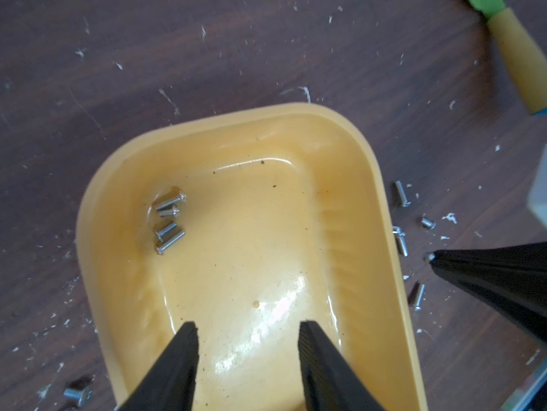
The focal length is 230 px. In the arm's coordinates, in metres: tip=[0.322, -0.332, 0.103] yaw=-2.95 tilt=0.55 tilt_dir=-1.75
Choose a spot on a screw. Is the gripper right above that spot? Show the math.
Screw: at (404, 203)
Where the gripper would land: (221, 275)
Gap right in the image: about 0.169 m
Gap up in the image: about 0.053 m
Image right, in the arm's axes = (cos(yaw), sin(yaw)) = (cos(-2.95), sin(-2.95)) = (-0.982, -0.190)
Image up, in the arm's axes = (-sin(yaw), cos(yaw)) = (0.190, -0.982)
Move = gap right * image right + gap up * image up = 0.169 * (-0.982, -0.190) + 0.053 * (0.190, -0.982) = (-0.156, -0.084) m
New position = tip + move = (0.322, -0.332) + (-0.156, -0.084) = (0.166, -0.416) m
Length of the move = sqrt((-0.156)^2 + (-0.084)^2) = 0.177 m
Lined up (within 0.02 m)? 0.177 >= 0.02, so no
